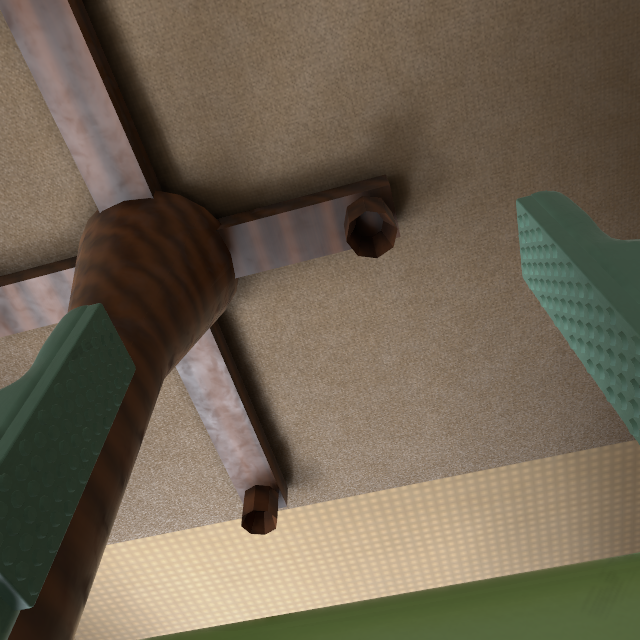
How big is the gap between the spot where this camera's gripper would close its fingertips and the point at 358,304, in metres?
0.801

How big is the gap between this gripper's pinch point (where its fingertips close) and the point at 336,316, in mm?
810

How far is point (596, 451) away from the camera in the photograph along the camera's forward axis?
114.5cm

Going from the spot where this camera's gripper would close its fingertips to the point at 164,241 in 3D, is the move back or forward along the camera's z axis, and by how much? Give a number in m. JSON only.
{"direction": "forward", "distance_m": 0.594}

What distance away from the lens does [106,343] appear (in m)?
0.143

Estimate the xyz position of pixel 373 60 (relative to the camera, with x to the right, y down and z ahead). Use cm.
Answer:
(7.0, -34.0, 75.3)

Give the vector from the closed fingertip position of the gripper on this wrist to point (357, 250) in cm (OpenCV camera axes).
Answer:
(5.3, -8.7, 63.9)

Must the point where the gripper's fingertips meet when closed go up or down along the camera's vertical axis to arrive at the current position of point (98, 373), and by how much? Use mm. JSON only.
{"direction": "down", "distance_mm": 20}

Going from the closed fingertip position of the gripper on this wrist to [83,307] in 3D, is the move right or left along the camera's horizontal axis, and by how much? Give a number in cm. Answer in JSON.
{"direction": "left", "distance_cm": 5.7}

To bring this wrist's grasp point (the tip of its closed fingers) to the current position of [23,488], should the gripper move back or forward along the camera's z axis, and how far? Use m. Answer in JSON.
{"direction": "back", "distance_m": 0.043}

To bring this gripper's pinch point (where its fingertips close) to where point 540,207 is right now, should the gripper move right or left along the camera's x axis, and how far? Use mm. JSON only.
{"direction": "right", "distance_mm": 51}

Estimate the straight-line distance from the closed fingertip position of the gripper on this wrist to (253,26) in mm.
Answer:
694

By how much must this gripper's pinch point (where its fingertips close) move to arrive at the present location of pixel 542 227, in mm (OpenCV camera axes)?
(48, -12, -27)

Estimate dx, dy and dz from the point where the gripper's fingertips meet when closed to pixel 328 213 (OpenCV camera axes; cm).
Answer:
(1.4, -14.3, 66.5)

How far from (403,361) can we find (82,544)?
2.199ft

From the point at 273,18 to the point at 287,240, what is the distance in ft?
0.938

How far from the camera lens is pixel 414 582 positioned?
4.440ft

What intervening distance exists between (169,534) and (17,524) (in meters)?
1.258

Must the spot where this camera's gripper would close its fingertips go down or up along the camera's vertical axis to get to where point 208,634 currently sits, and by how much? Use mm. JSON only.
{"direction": "down", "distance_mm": 34}

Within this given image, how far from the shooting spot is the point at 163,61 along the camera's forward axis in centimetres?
74.9
